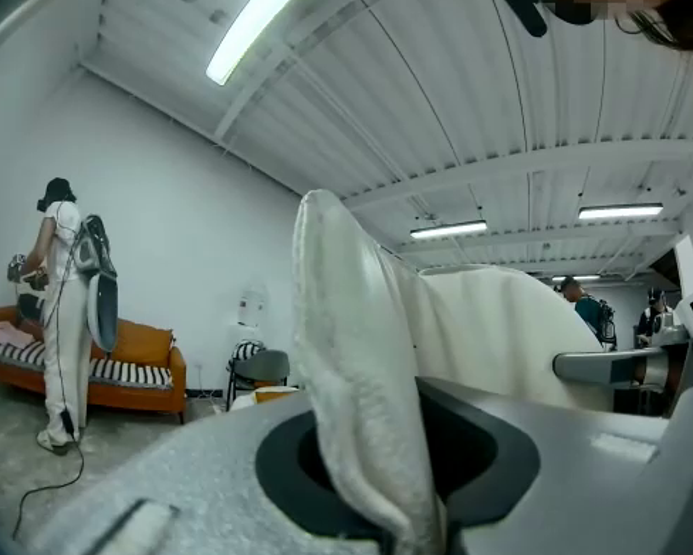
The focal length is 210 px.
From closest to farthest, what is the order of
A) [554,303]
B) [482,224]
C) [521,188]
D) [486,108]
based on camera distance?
[554,303]
[486,108]
[521,188]
[482,224]

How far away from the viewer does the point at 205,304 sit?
81.85 inches

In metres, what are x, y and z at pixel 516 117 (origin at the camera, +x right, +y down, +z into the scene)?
(1.341, -1.364, 1.171)

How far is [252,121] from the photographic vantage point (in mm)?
1941

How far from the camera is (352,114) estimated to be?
5.466ft

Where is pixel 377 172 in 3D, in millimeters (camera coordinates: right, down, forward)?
(337, -1273, 2415)

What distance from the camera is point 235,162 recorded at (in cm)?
229.4

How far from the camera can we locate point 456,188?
2305 mm

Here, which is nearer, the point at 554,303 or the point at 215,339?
the point at 554,303

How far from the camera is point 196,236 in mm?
2041

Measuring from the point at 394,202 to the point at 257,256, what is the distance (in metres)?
1.966

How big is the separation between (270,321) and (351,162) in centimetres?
211.8

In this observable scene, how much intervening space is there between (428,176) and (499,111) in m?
1.059

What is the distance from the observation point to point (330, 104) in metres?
1.621

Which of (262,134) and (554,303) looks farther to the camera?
(262,134)

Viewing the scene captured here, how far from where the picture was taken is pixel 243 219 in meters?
2.400

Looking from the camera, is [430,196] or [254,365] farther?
[430,196]

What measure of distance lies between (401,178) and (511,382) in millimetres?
2657

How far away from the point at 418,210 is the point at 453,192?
0.690m

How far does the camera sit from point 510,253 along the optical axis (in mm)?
3602

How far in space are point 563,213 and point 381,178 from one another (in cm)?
261.6

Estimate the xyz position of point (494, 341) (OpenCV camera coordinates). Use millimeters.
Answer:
(113, 51, 138)

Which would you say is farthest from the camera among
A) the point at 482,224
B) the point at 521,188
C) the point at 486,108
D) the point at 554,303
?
the point at 482,224
